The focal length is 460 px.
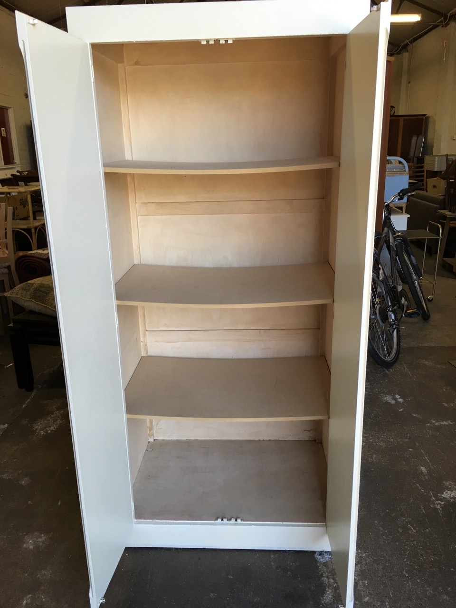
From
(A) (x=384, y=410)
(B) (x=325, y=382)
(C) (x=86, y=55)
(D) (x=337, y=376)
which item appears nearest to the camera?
(C) (x=86, y=55)

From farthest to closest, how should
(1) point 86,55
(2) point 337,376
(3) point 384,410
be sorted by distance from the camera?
(3) point 384,410 → (2) point 337,376 → (1) point 86,55

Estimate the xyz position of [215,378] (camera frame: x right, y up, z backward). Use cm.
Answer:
(-5, -32, -195)

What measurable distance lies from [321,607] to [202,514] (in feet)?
1.78

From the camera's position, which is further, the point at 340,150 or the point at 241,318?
the point at 241,318

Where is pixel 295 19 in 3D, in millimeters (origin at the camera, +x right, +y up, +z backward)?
(186, 782, -1253)

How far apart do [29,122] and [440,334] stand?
9.51 meters

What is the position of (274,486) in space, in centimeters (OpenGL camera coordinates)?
(20, -79, -197)

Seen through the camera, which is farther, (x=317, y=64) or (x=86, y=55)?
(x=317, y=64)

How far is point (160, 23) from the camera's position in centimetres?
127

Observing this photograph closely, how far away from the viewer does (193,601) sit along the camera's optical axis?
1.61 metres

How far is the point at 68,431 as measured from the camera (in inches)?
105

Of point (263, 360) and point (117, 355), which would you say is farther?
point (263, 360)

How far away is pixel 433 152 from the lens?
30.8ft

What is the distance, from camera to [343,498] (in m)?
1.46

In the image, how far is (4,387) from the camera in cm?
321

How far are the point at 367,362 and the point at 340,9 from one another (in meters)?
2.69

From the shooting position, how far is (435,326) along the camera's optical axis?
415cm

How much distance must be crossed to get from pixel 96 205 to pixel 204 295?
1.57 ft

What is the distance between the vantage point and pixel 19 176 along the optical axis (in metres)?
7.21

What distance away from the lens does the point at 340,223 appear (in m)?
1.50

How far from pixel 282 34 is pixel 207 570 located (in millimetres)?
1843

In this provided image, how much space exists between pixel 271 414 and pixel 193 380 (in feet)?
1.32
